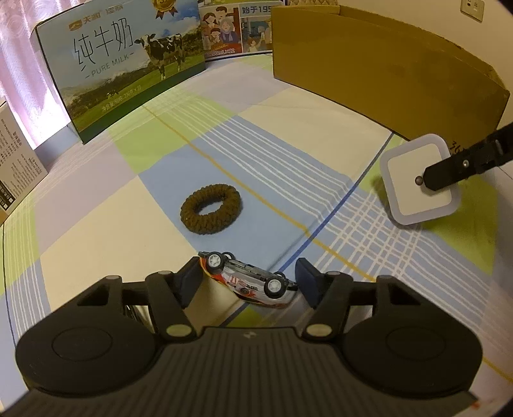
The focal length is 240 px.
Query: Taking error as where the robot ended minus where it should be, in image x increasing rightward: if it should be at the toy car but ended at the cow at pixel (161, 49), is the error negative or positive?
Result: Negative.
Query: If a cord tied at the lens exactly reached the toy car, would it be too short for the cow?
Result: Yes.
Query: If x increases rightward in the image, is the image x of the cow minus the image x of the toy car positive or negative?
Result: Negative.
